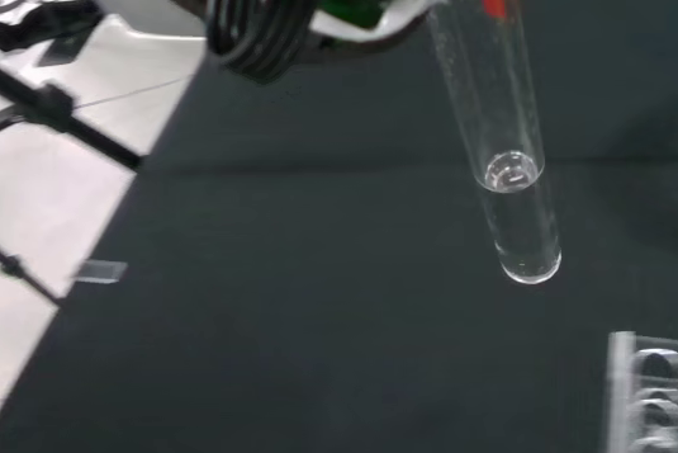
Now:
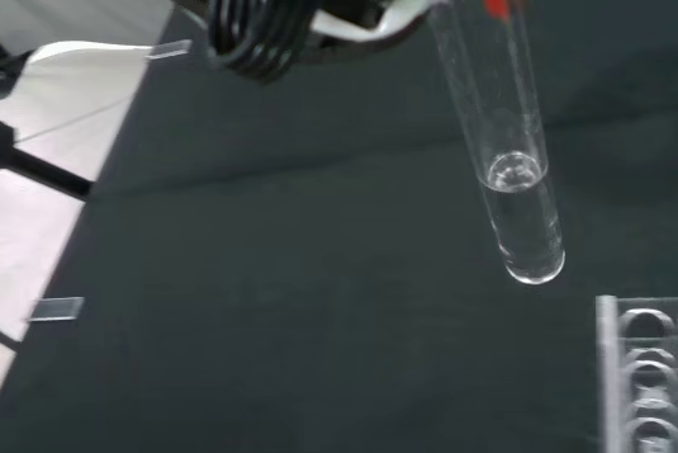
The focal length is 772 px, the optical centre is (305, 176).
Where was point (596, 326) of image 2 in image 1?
[608, 360]
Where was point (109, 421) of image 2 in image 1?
[134, 387]
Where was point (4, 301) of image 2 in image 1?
[51, 257]
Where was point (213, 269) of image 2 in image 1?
[248, 255]
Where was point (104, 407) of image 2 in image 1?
[130, 373]
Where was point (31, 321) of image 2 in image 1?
[74, 280]
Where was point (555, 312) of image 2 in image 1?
[575, 339]
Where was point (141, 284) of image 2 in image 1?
[178, 261]
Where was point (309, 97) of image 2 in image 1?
[361, 98]
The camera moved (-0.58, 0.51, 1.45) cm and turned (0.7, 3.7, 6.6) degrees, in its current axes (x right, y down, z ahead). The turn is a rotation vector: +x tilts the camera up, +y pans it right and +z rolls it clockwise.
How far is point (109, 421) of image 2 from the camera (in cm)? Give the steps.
In image 1: (134, 387)
Lens distortion: small
Corrected for the turn = (134, 387) rotated by (-0.7, -3.7, -6.6) degrees = (107, 422)
Shift in x = 107 - 109 = -2 px, too small to triangulate
Depth by eye ≈ 49.3 cm
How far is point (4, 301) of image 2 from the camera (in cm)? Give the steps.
In image 1: (51, 257)
Lens distortion: small
Corrected for the turn = (51, 257) rotated by (-0.7, -3.7, -6.6) degrees = (6, 301)
Shift in x = 6 - 4 = 2 px, too small to triangulate
Depth by eye ≈ 181.1 cm
